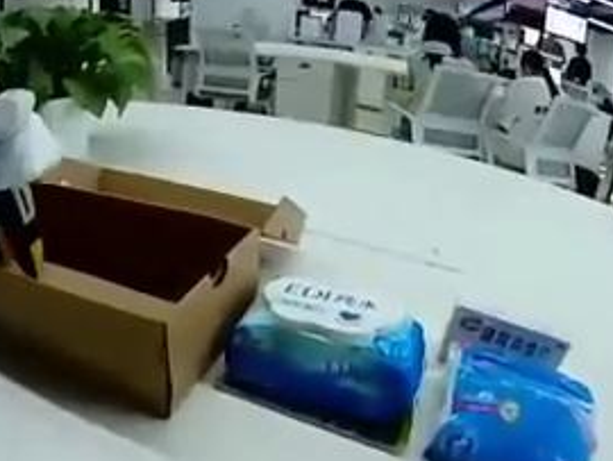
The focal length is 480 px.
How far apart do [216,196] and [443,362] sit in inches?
12.81

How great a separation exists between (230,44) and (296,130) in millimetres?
2595

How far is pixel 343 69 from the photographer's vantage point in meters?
3.459

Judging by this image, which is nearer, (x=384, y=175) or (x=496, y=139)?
(x=384, y=175)

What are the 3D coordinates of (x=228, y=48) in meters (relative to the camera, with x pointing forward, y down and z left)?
(3.390, -1.372, 0.524)

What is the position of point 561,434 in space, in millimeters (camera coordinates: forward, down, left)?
(286, 133, -190)

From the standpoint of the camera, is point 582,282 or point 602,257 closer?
point 582,282

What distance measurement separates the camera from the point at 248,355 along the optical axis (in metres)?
0.346

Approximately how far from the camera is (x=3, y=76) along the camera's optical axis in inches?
25.44

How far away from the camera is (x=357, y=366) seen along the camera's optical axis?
328 mm

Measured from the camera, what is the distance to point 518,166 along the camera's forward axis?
8.359ft

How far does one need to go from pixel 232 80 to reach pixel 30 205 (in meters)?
3.269

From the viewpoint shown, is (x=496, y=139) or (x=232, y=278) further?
(x=496, y=139)

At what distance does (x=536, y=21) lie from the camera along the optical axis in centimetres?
287.7

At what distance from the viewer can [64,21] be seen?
0.668 metres

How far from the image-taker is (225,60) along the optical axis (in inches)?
134.64

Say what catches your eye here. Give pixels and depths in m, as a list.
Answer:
- small white carton [507, 332]: 0.388 m
- box [103, 307]: 0.289 m
- potted plant [53, 57]: 0.668 m

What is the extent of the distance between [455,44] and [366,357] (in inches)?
108.61
